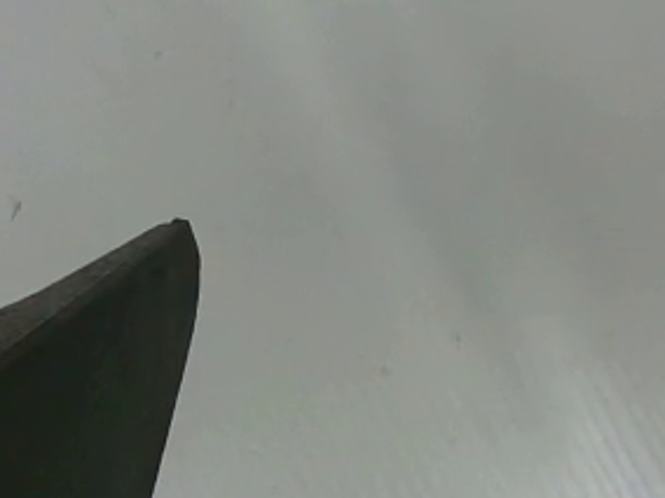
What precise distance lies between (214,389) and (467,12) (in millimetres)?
156

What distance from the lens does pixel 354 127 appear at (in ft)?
1.05

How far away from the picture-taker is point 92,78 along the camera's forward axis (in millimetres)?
333

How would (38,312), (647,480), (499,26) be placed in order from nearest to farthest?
(38,312) < (647,480) < (499,26)

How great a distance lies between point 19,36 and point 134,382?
0.24m

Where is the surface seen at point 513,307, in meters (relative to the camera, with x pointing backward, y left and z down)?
(-0.307, -0.061, 0.020)

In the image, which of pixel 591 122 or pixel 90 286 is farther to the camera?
pixel 591 122

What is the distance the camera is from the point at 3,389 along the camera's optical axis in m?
0.09

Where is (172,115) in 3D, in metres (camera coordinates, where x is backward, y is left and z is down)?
(-0.328, 0.055, -0.047)

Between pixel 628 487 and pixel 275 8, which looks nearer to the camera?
pixel 628 487

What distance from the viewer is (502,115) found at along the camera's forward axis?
314 millimetres

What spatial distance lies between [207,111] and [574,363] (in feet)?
0.50

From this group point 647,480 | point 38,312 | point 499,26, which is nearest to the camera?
point 38,312

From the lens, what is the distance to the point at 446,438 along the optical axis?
306 mm

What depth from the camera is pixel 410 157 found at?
12.45 inches

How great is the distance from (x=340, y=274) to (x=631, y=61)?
0.13m

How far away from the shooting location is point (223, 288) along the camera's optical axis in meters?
0.32

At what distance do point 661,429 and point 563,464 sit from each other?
0.04 metres

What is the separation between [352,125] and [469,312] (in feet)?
0.25

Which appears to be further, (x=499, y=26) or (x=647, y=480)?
(x=499, y=26)

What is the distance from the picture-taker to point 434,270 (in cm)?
31.2

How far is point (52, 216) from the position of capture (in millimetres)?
329

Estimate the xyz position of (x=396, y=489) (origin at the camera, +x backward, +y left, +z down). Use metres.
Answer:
(-0.306, -0.022, 0.077)
